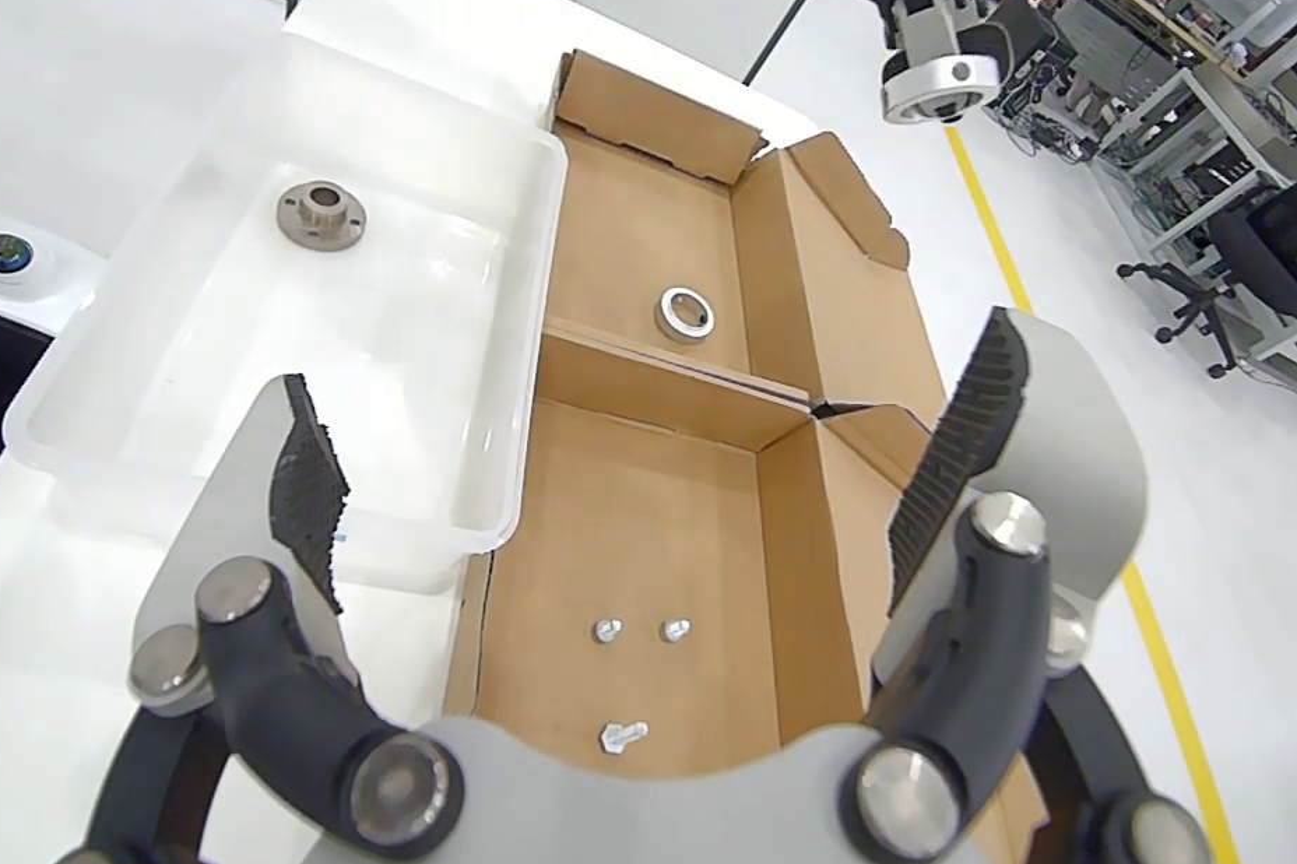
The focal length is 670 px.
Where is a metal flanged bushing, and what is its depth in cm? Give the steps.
Location: (319, 216)
Edges: (321, 181), (321, 249)
Size in pixels = 249 - 181 = 68 px
Physical size ~ 4.7 cm
Distance = focal length * physical size / size in pixels = 670 * 4.7 / 68 = 46.3 cm
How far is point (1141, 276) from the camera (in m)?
3.246
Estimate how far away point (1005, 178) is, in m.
3.151
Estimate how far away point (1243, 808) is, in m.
1.545
